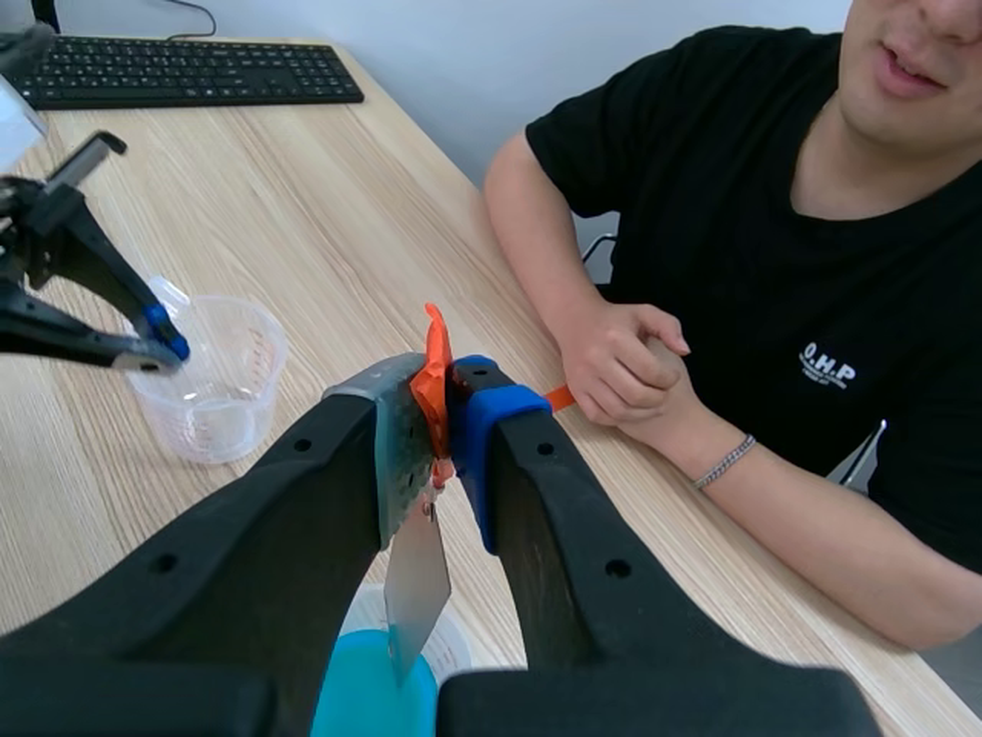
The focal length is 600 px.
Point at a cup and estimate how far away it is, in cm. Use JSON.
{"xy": [209, 413], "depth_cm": 35.1}
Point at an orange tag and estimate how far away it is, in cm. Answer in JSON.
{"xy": [427, 384], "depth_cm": 11.8}
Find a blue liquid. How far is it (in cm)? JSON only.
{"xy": [362, 702], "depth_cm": 33.7}
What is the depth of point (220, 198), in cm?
58.5
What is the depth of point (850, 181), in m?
0.483
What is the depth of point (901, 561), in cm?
46.6
